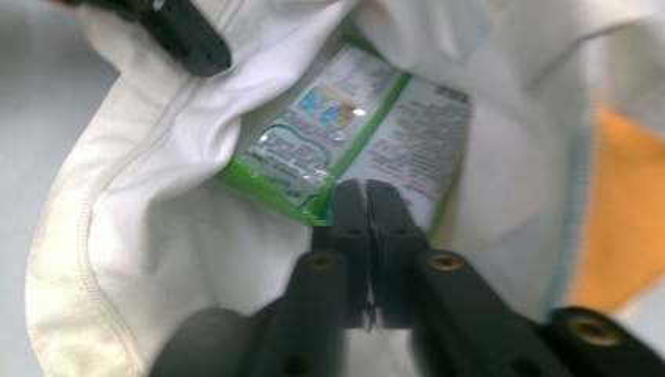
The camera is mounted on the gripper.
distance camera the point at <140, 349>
It's about 4.6 inches away.
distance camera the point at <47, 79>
It's about 9.3 inches away.
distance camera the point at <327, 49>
It's about 8.1 inches away.
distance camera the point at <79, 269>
It's about 4.6 inches away.
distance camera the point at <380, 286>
It's about 3.0 inches away.
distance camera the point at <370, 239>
It's about 3.2 inches away.
